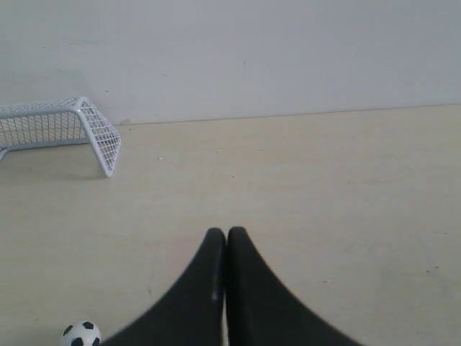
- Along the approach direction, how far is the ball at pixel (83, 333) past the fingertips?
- Approximately 151 mm
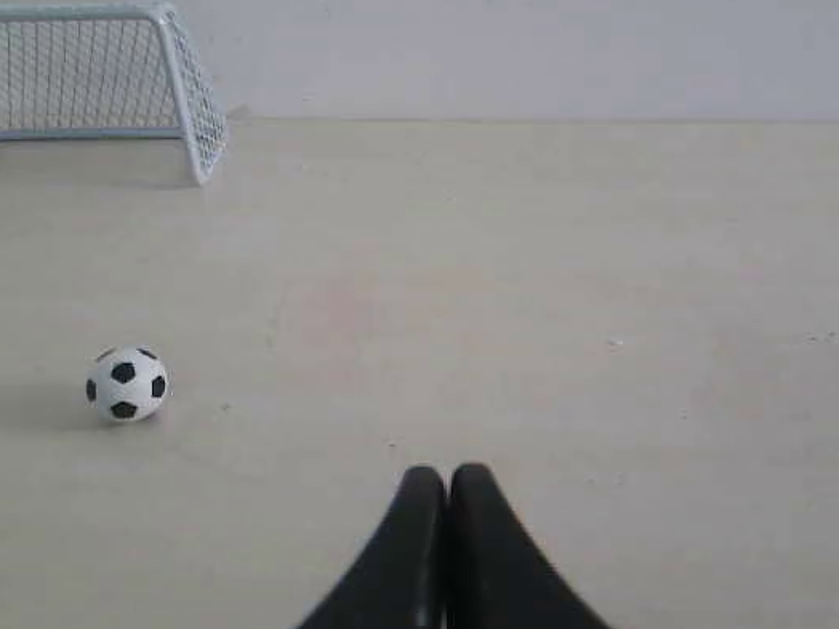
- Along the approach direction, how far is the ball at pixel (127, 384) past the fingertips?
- Approximately 232 mm
